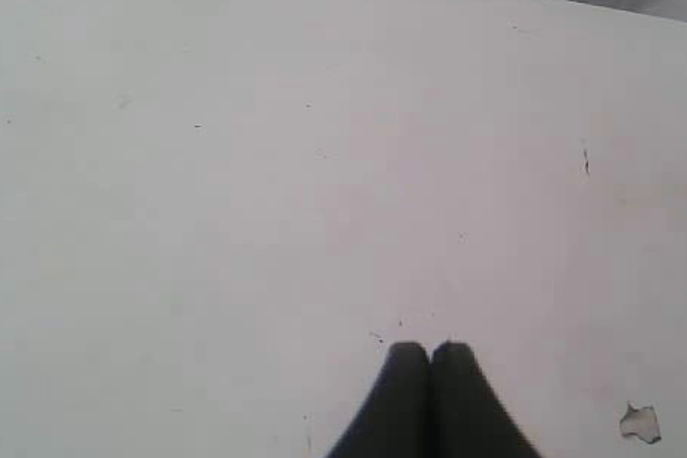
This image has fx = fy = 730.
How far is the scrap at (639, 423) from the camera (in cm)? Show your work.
Actual size ~ 2.0 cm
Opposite edges: (618, 420), (658, 426)
Size in pixels = sqrt((658 - 618)**2 + (426 - 420)**2) = 40 px
Distance from the camera = focal length * actual size / size in pixels = 730 * 2.0 / 40 = 36.5 cm
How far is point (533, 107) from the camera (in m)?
0.58
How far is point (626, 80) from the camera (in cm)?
63.7
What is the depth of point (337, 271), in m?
0.42
